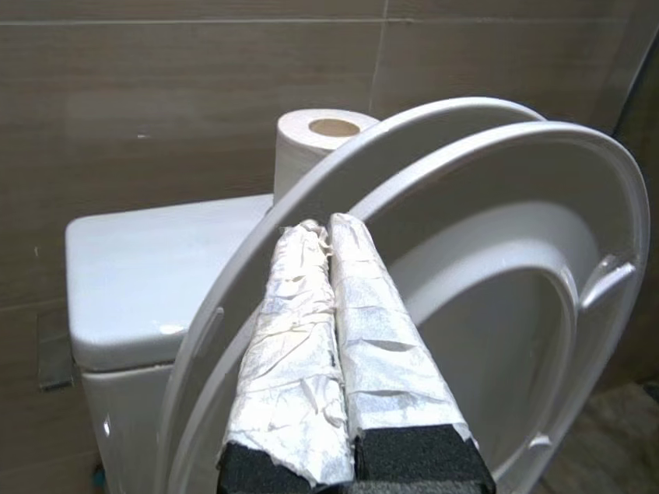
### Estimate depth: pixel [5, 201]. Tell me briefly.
I'd estimate 47.5 centimetres.

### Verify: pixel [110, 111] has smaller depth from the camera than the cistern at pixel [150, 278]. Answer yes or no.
no

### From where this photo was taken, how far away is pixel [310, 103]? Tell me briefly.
Close to 56.8 centimetres.

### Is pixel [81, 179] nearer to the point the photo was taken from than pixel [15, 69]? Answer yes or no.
no

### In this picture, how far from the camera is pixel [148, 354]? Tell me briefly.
It's 32.8 centimetres away.

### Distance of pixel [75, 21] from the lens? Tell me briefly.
Depth: 42.4 centimetres.

